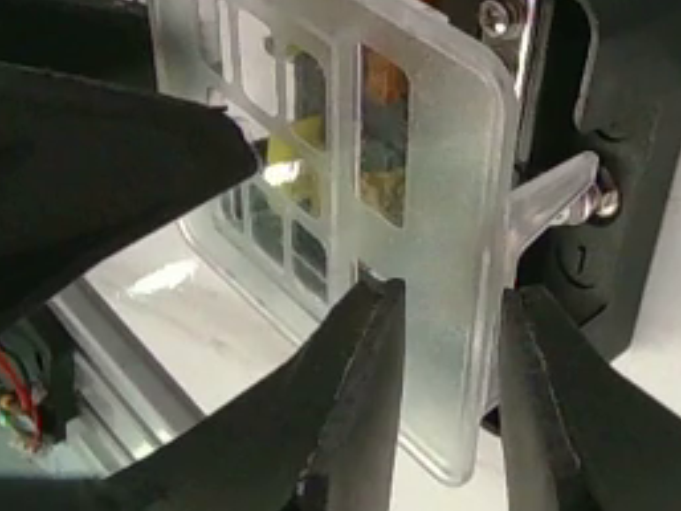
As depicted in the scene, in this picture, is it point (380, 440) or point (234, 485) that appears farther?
point (380, 440)

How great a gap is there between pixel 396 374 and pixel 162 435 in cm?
28.6

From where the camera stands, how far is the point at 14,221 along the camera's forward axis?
0.17 metres

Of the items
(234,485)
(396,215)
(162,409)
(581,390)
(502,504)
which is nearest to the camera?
(234,485)

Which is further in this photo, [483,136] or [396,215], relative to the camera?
[396,215]

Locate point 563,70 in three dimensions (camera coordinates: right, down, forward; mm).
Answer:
(33, -27, 151)

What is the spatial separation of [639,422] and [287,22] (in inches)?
3.51

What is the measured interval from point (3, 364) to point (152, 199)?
33.3cm

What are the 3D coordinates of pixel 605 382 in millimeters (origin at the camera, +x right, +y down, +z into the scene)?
(26, 13, 101)

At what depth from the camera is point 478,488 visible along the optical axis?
0.26 m

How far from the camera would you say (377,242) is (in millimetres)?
162

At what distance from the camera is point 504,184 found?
5.30 inches

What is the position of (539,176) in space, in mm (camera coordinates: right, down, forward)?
(30, -12, 155)

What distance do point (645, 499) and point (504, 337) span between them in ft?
0.21

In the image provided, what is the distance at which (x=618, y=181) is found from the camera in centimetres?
16.3

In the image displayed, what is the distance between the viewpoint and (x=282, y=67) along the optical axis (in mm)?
164

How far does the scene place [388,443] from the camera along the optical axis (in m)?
0.13

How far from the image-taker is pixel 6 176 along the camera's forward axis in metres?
0.16

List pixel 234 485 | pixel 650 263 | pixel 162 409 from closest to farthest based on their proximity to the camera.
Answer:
pixel 234 485 < pixel 650 263 < pixel 162 409

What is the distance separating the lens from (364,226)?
163 millimetres

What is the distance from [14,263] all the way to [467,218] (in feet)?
0.25

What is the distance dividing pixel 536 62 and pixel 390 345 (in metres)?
0.05

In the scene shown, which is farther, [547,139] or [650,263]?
[650,263]
